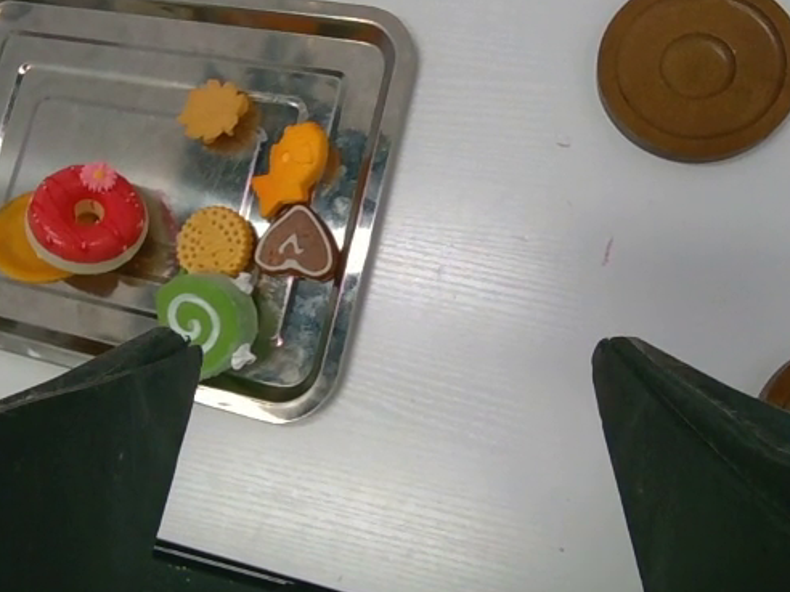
Query: Would swinging the camera right bring the red donut closer to the middle of the image?
Result: no
Query: Relative to the gripper in the camera image, which side does the red donut occupy, left or right?
Result: left
